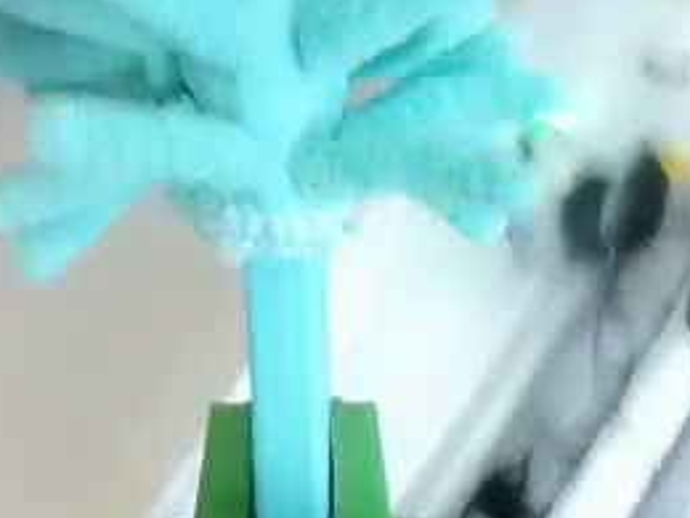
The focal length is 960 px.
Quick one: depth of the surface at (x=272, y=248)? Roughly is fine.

5in

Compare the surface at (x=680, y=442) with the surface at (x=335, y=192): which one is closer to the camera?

the surface at (x=335, y=192)

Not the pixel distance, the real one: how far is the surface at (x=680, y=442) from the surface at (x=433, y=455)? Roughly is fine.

12in

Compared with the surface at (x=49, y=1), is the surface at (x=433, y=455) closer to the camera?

no

